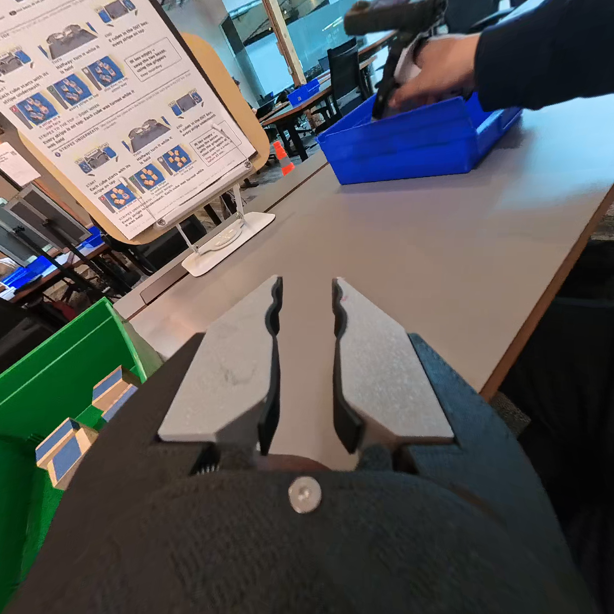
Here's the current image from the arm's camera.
the point at x=108, y=136 or the point at x=551, y=206 nearer camera:
The point at x=551, y=206.
depth of the point at x=193, y=107:
47.5 cm.
nearer item, the point at x=346, y=289 vs the point at x=504, y=426:
The point at x=504, y=426.
which nearer the point at x=267, y=102 vs the point at x=536, y=458:
The point at x=536, y=458.
est. distance the point at x=504, y=426 to the point at x=193, y=107:
60.9 cm.
estimated 3D distance, the point at x=346, y=289 to the point at x=536, y=458:
45.2 cm.
